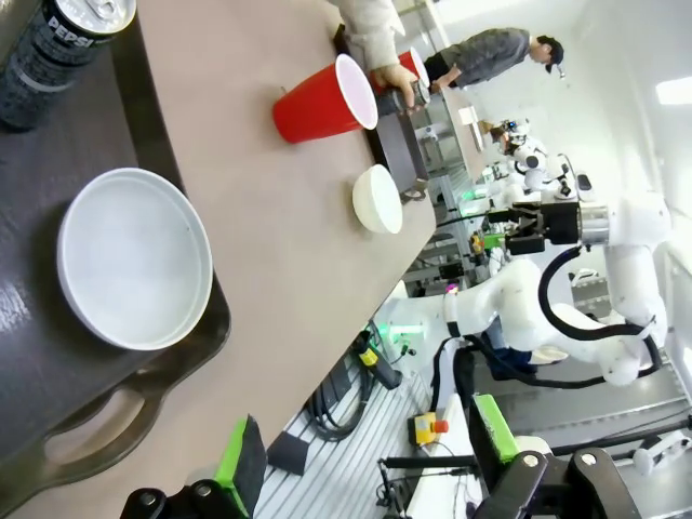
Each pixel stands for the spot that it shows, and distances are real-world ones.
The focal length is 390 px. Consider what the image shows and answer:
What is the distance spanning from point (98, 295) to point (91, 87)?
16.9cm

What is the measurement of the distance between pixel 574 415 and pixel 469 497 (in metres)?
2.738

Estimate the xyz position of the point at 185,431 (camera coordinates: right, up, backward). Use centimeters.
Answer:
(-12.8, -13.8, -29.3)

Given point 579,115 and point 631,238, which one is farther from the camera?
point 579,115

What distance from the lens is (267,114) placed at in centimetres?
47.8

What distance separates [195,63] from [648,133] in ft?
14.706

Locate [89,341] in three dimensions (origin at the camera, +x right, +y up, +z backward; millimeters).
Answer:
(-172, -51, -231)

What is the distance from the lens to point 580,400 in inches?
134.28

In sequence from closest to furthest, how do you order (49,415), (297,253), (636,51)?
(49,415), (297,253), (636,51)

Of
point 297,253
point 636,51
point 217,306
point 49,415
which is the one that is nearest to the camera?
point 49,415

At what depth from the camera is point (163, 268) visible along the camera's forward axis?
278mm

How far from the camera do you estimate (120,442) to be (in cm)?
21.7

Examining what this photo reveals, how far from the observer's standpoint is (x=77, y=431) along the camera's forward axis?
0.673 feet

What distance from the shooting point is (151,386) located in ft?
0.870

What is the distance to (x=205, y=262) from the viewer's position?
0.286 metres

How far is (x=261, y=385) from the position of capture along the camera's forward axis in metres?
0.387

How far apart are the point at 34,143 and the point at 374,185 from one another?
486 millimetres

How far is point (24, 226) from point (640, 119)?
465.7cm

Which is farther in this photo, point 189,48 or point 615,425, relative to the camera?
point 615,425

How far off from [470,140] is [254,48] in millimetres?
2213

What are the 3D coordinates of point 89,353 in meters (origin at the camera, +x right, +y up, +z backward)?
(-0.171, -0.059, -0.229)

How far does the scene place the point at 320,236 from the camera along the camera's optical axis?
0.545m
